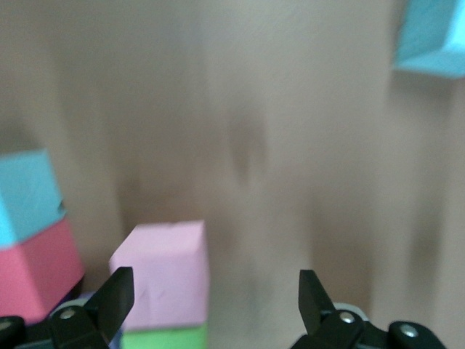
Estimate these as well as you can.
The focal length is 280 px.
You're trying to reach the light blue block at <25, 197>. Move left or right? left
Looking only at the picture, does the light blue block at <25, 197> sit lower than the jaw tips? no
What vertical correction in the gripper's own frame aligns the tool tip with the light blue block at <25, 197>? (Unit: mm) up: 44 mm
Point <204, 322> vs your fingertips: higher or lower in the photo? lower
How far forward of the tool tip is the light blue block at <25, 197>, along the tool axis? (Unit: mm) 47 mm
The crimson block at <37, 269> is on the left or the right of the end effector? left
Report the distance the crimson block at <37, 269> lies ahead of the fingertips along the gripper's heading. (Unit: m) 0.042 m
